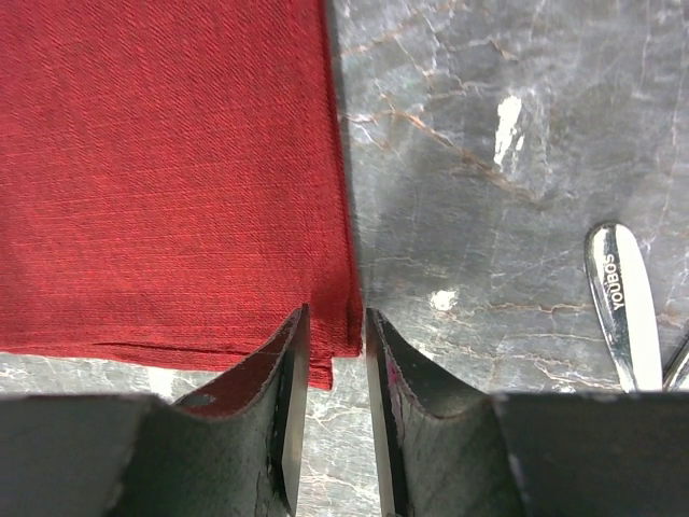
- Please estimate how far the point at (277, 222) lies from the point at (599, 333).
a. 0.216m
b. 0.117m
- b
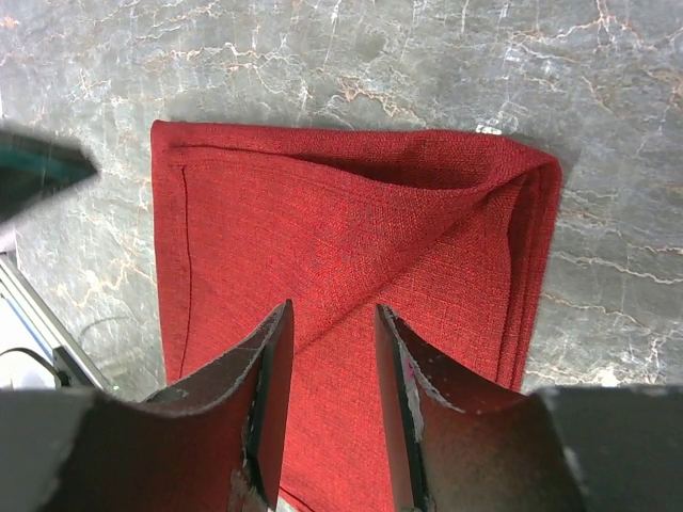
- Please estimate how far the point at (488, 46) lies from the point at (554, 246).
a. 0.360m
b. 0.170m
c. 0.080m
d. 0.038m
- c
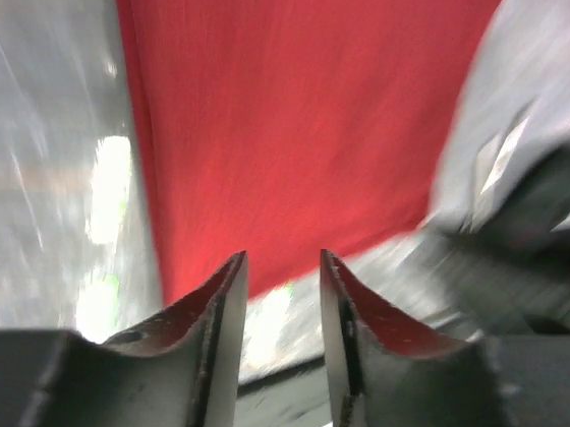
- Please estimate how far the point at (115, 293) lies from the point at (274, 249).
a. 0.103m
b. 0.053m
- a
